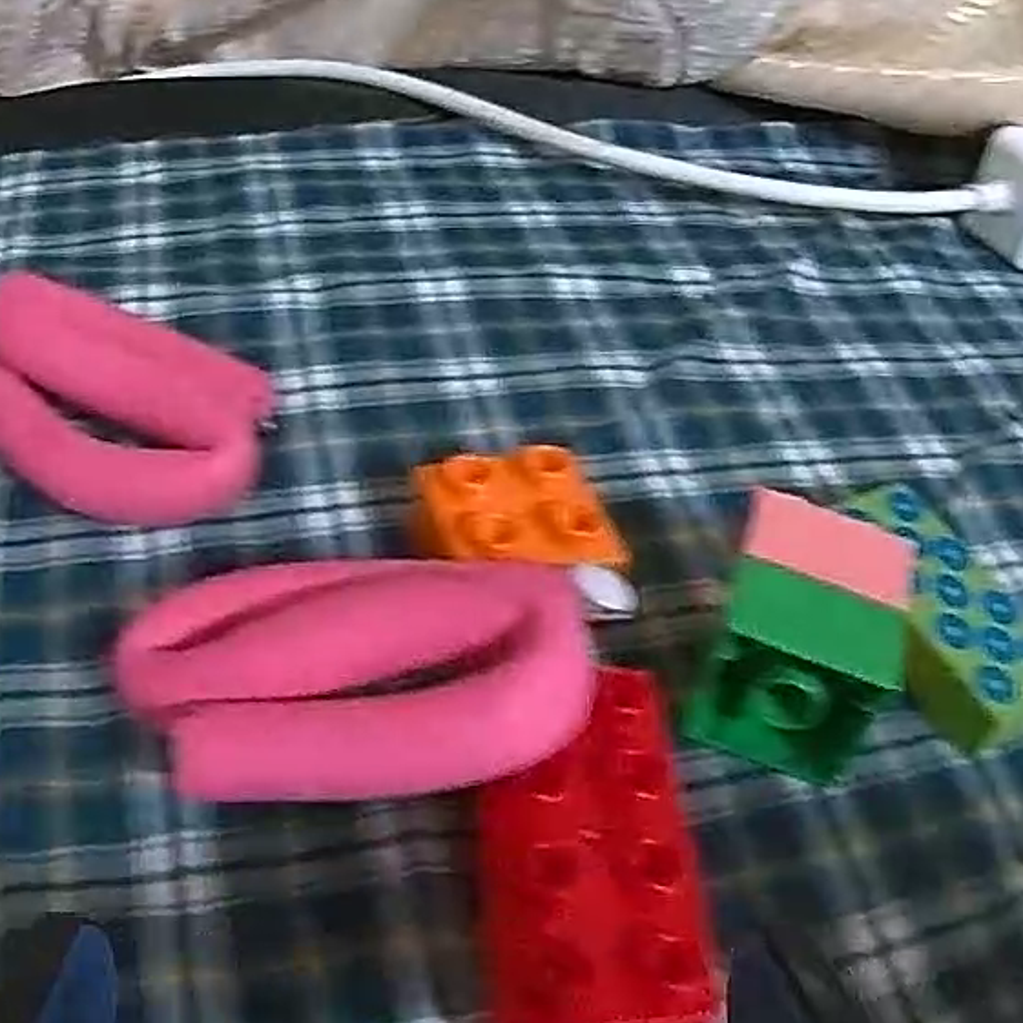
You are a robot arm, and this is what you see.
### If this image were mirrored left-to-right, would the red block at <597, 943> then be to the left or right of the long green studded block at <981, 655>?
right

### If the picture loses rows of pixels from its top, does the red block at <597, 943> outlast the long green studded block at <981, 655>?
yes

### Would it be false to say the red block at <597, 943> is to the left of the long green studded block at <981, 655> from the camera's view?
no

### Cropping steadily from the right border, which object starts losing pixels first: the pink toy at <252, 662> or the orange block at <485, 507>?
the orange block

### Which side edge of the image is the pink toy at <252, 662> close to, left or right?
left

